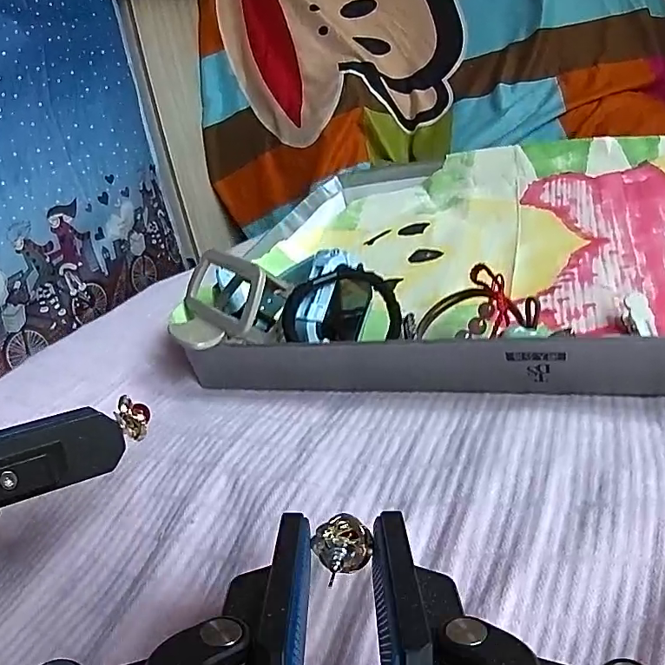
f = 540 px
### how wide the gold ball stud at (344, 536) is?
about 1.3cm

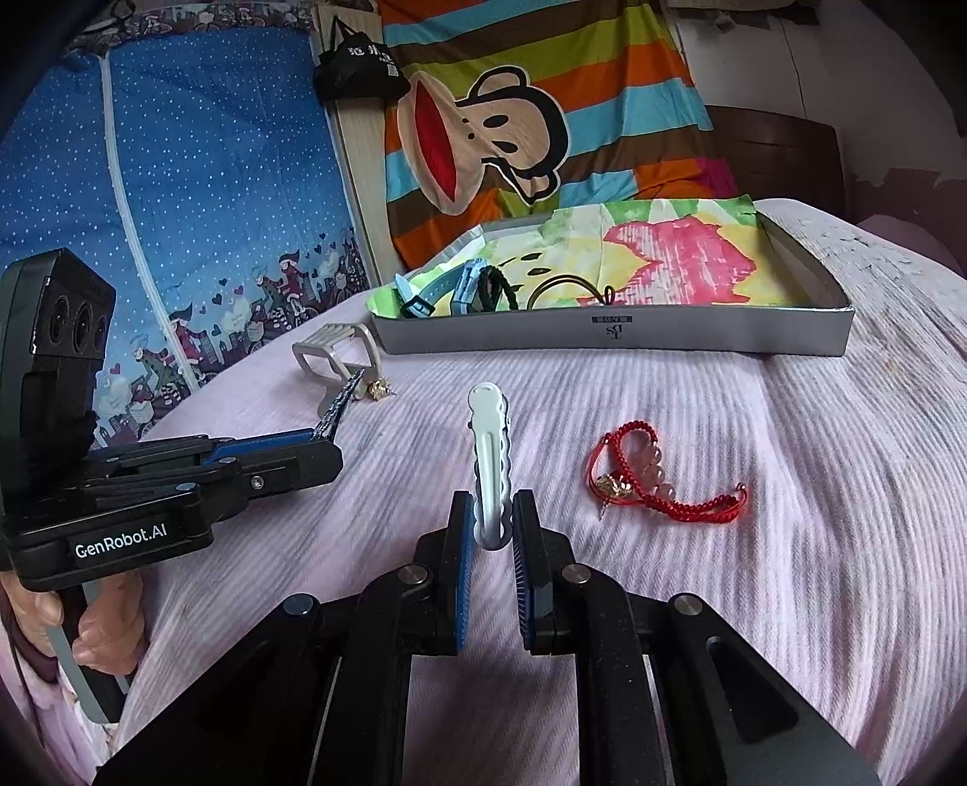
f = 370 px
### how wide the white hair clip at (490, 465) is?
about 1.2cm

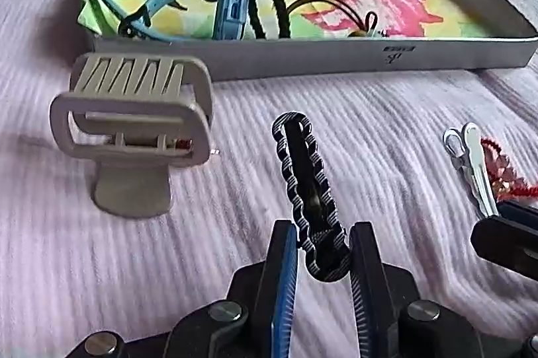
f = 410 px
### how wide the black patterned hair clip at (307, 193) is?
about 1.3cm

